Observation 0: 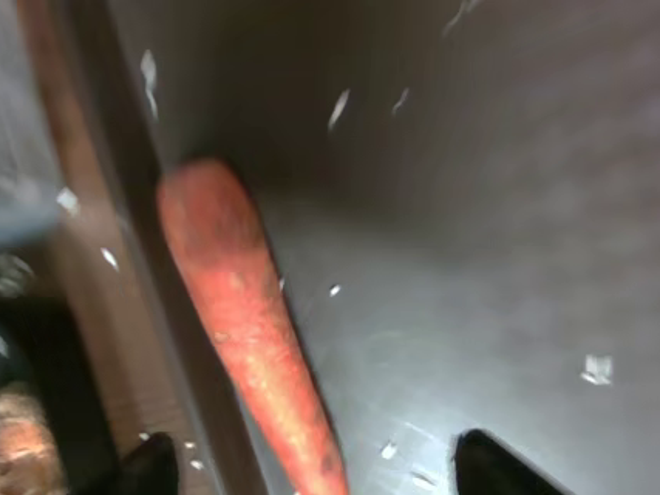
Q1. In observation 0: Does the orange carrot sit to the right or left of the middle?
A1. left

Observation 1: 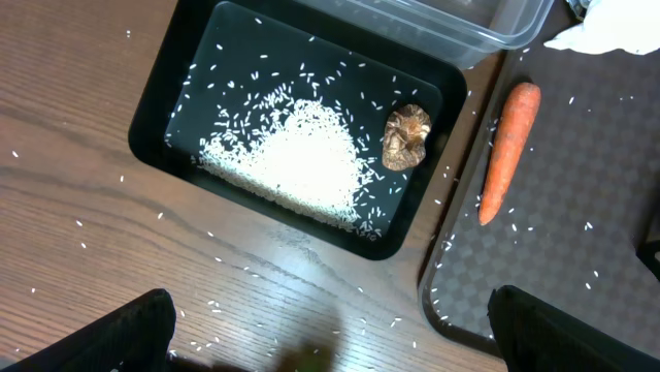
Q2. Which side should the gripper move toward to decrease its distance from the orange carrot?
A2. right

